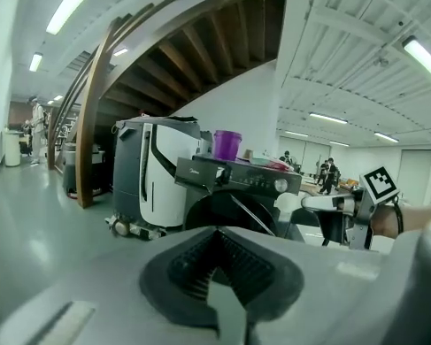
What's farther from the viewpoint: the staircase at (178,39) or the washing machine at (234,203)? Farther: the staircase
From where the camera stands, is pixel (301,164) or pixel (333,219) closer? Pixel (333,219) is in front.
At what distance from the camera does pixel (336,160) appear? It's roughly 449.3 centimetres from the lens.
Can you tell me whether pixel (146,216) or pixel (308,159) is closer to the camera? Pixel (146,216) is nearer the lens.
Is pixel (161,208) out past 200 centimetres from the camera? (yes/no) no
